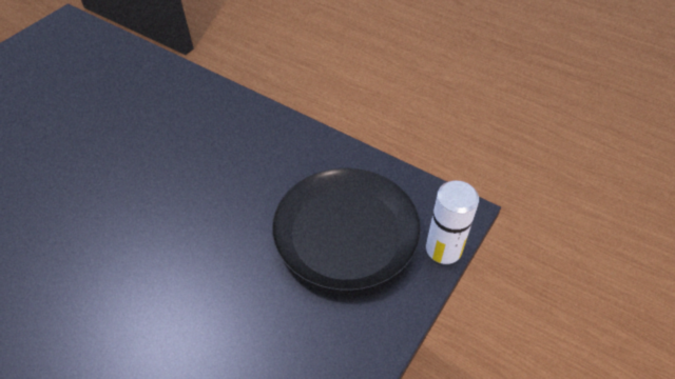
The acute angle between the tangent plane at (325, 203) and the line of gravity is 90 deg.
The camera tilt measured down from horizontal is 51 deg.
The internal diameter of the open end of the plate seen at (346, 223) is 218 mm.
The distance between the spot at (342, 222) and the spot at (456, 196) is 204 mm.
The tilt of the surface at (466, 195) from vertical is 90 deg.
